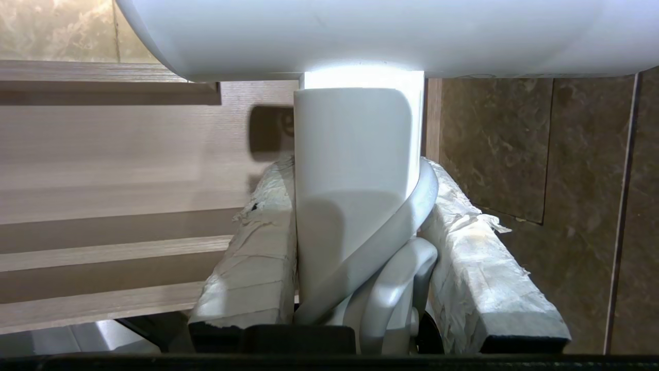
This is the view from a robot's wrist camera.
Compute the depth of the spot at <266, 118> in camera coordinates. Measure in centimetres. 47.5 cm
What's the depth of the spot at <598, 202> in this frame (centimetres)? 32.8 cm
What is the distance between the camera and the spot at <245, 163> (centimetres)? 47.8 cm
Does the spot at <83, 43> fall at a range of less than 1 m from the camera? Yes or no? Yes
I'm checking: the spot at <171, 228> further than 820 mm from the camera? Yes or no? No
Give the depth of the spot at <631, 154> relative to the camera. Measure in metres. 0.297 m
